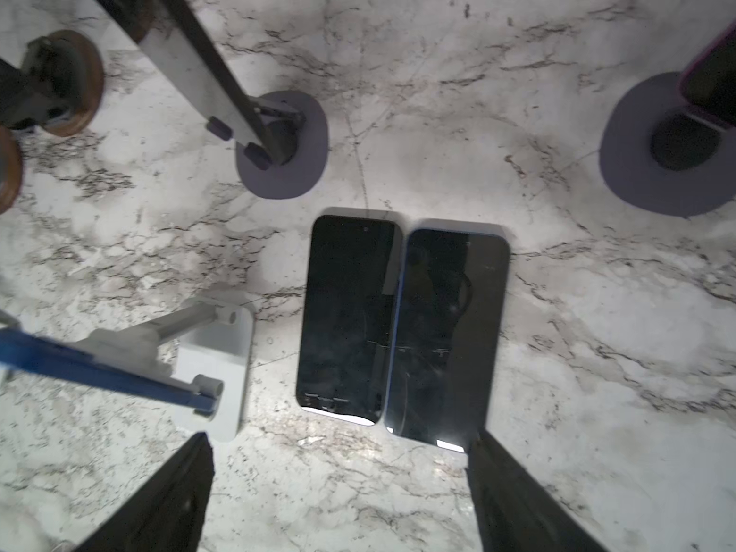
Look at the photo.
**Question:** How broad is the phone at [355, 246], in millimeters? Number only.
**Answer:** 68

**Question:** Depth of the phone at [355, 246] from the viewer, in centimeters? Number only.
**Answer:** 23.8

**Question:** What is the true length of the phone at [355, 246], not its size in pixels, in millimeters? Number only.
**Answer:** 145

